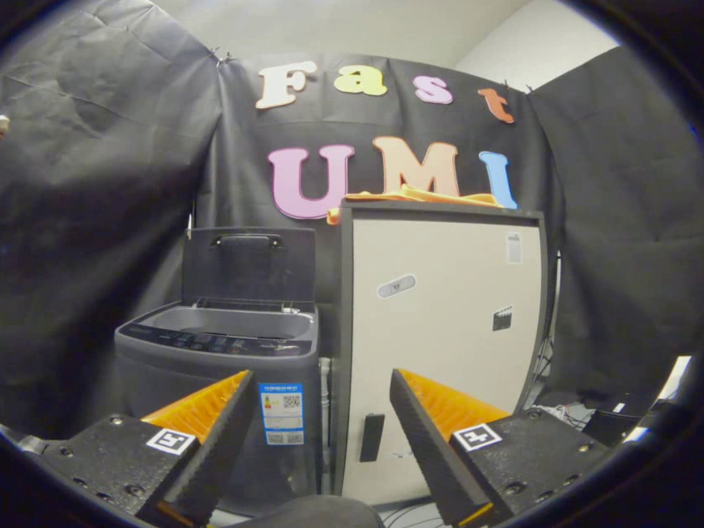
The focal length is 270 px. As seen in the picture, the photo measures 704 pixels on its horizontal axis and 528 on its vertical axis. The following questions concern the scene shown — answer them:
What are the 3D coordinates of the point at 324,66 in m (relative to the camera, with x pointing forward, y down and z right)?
(0.889, -0.994, -0.095)

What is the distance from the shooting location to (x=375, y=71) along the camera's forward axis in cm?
91.6

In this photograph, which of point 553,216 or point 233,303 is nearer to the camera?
point 233,303

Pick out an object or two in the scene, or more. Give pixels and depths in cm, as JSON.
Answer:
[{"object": "washing machine", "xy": [219, 368], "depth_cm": 31.8}, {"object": "pale cabinet", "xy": [444, 343], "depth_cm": 38.5}, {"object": "orange cloth", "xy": [416, 196], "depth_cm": 38.6}]

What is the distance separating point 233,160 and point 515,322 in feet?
3.13

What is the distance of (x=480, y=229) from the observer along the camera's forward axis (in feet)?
1.27

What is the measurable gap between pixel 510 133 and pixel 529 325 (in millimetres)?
1059

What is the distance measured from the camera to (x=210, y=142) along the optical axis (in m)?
0.76

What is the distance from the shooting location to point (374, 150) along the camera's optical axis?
2.837 feet

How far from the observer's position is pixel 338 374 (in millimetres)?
369

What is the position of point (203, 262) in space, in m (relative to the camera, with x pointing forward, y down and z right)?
(0.595, -0.004, -0.362)

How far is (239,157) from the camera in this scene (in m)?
0.82

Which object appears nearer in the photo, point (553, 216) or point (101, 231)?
point (101, 231)

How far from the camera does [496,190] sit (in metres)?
0.90

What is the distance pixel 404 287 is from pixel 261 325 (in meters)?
0.37

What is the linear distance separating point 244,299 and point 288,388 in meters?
0.34

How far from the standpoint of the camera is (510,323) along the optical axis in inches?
15.94

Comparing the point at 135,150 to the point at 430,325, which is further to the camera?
the point at 135,150
